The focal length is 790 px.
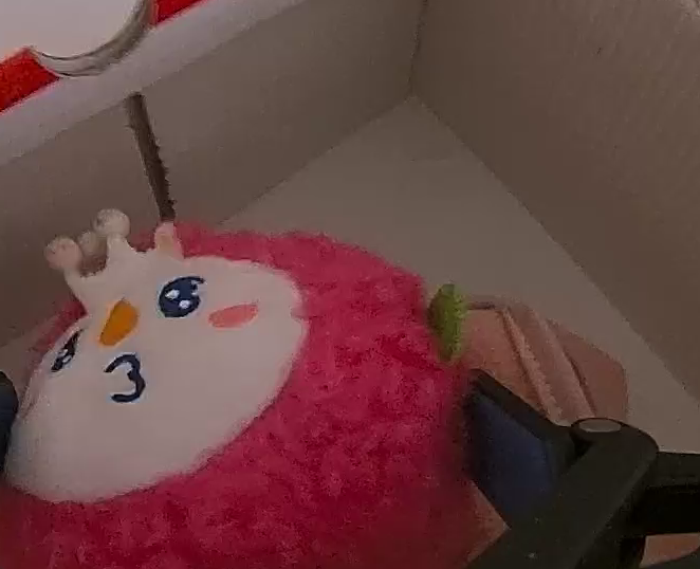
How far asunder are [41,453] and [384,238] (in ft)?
0.513

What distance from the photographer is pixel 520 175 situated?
0.254 metres

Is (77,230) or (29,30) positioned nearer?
(77,230)

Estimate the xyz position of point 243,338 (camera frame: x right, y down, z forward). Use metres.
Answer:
(-0.017, 0.009, 0.128)

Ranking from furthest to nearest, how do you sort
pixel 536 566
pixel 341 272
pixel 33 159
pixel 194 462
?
pixel 33 159
pixel 341 272
pixel 194 462
pixel 536 566

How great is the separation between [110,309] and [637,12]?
0.137 meters

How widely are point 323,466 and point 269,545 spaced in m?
0.014

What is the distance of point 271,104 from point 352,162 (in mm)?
55

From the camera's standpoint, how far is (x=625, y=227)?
22.4 centimetres

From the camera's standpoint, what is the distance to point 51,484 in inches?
4.56

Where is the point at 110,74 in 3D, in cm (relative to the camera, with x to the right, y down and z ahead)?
(-5.3, -4.6, 16.5)

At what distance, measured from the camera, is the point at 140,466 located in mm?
115

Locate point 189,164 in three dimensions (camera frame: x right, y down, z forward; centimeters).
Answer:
(-4.4, -3.3, 21.5)

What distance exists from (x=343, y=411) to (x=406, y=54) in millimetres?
161

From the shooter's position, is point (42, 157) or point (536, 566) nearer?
point (536, 566)

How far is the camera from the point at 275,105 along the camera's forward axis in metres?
0.219

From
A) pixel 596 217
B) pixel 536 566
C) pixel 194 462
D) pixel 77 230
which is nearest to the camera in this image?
pixel 536 566

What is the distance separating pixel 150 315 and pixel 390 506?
51mm

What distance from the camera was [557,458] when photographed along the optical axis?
10.7 centimetres

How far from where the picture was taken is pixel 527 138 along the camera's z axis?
0.239m

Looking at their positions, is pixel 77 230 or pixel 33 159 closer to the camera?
pixel 33 159

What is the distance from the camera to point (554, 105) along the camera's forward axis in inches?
8.62

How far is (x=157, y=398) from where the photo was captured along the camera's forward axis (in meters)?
0.121
